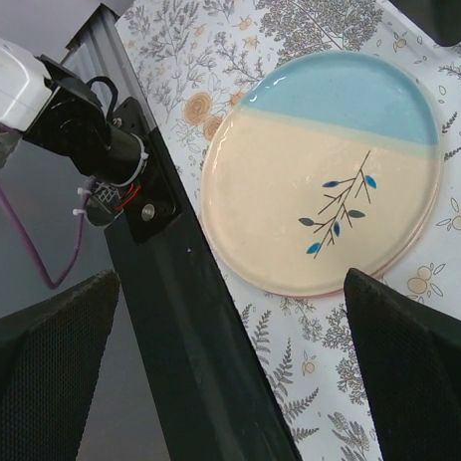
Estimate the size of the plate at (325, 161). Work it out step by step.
Real size: about 20.5 cm
Edges: (321, 53), (321, 295)
Size in pixels = 295 - 53 = 242 px
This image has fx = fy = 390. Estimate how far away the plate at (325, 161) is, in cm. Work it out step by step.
Depth = focal length * real size / size in pixels = 390 * 20.5 / 242 = 33.0 cm
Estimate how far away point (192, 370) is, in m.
0.36
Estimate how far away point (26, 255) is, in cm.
57.5
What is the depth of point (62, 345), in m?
0.10
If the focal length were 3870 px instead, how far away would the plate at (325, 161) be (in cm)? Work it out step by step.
Depth = focal length * real size / size in pixels = 3870 * 20.5 / 242 = 327.8 cm
